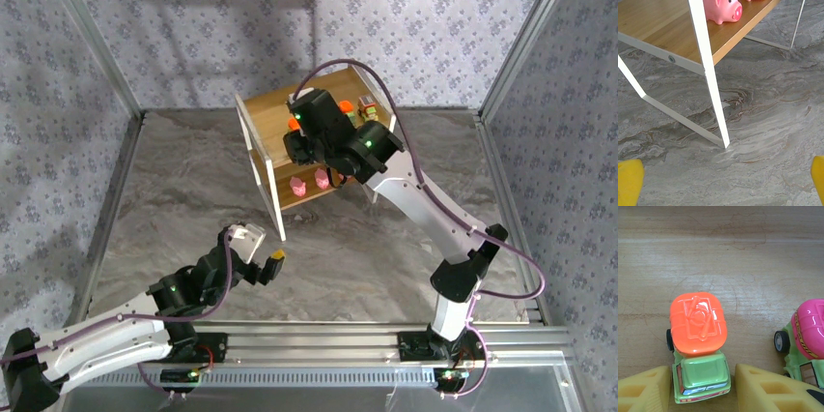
**Gripper-to-magenta-topped truck at (815, 331) alignment offset, please. I need it in cm.**
right: 5.0; up: 3.1

